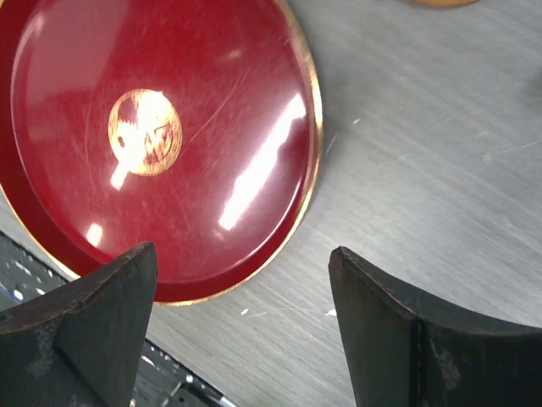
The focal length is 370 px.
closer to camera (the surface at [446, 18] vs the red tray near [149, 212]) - The surface at [446, 18].
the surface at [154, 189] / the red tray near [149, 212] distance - 2.3 centimeters.
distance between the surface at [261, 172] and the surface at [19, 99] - 23.8 centimeters.
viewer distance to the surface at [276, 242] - 29.6 centimeters.
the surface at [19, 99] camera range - 32.6 centimeters.
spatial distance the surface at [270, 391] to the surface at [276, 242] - 16.6 centimeters.
